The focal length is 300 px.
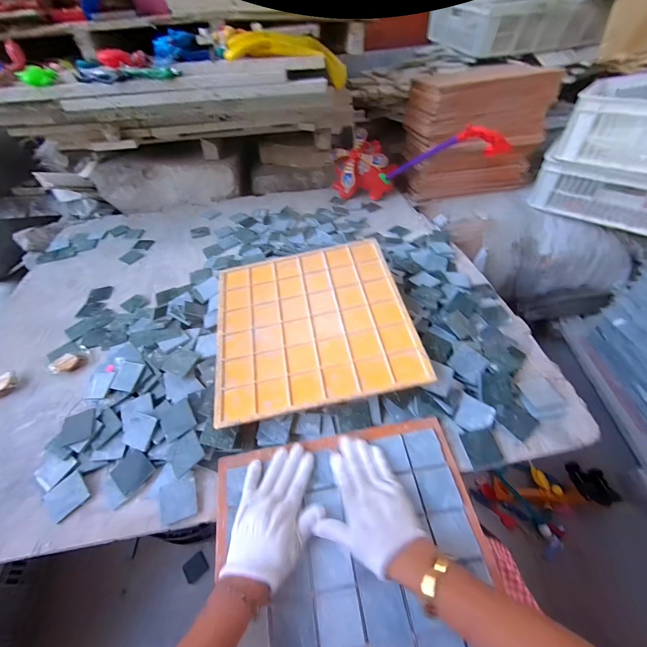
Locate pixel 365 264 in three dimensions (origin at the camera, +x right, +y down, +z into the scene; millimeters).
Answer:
(82, -116, 582)

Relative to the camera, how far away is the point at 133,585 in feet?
2.520

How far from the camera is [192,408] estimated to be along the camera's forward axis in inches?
18.98

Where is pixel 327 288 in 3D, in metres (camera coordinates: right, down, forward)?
(0.008, -0.067, 0.567)

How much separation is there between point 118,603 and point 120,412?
62.6cm

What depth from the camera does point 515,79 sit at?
81.6 cm

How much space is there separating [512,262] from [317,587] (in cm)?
96.6

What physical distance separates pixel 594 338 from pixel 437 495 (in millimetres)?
924

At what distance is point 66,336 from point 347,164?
0.889 meters

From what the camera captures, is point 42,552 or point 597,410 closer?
point 42,552

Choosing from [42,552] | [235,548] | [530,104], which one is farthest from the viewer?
[530,104]

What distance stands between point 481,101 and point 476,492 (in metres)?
1.131

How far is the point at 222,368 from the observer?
1.649ft

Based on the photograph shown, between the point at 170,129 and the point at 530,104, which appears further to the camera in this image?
the point at 170,129

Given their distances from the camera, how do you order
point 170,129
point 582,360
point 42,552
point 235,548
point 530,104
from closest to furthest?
point 235,548, point 42,552, point 530,104, point 170,129, point 582,360

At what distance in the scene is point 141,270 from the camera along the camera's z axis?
2.690 ft

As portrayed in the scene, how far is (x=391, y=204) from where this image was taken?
0.976m

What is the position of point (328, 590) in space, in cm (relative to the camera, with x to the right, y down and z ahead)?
(0.6, 31.7, 35.3)

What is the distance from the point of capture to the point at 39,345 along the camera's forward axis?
2.154 feet

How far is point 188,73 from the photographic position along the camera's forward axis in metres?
0.660

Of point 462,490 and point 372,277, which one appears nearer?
point 462,490

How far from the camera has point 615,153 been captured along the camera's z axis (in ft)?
2.441

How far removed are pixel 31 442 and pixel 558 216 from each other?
138.8cm
